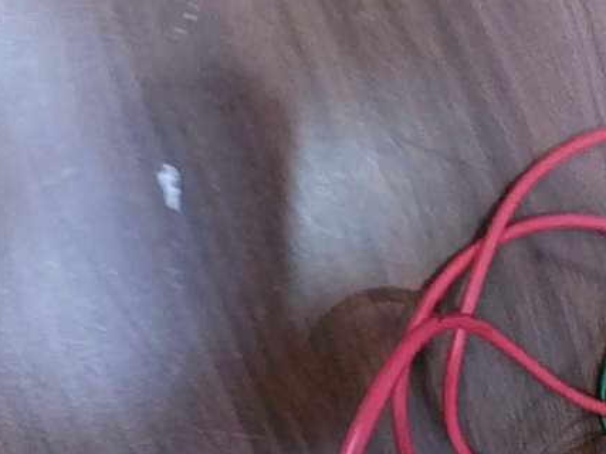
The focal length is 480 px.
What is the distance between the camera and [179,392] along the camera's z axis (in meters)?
0.104

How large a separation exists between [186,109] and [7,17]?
5.3cm

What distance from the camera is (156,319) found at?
0.335 ft

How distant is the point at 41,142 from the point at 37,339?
0.151 feet

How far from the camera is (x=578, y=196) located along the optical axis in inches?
4.17

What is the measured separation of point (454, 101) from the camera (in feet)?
0.335

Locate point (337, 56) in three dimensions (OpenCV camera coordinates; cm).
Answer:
(0.7, -3.7, 10.0)

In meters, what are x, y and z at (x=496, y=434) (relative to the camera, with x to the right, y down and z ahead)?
(0.050, 0.054, 0.110)

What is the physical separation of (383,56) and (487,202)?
0.040 meters

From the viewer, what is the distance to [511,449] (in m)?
0.111

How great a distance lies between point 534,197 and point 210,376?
8.6cm

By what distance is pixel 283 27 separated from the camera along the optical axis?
99 millimetres

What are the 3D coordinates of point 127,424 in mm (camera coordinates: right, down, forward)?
(-43, 47, 104)

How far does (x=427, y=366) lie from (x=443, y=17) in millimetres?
81

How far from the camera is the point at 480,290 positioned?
103mm

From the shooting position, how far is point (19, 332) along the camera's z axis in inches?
3.94

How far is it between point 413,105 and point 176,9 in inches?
2.22

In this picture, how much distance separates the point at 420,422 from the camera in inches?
4.27
